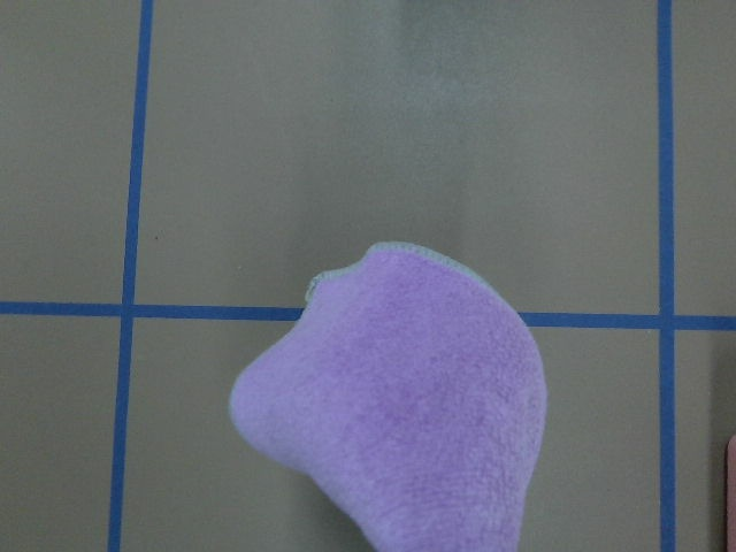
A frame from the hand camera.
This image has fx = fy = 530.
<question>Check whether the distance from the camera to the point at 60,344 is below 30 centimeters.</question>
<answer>no</answer>
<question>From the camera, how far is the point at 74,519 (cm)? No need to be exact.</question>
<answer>41 centimeters</answer>
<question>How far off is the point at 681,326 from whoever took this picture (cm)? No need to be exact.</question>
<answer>37 centimeters</answer>
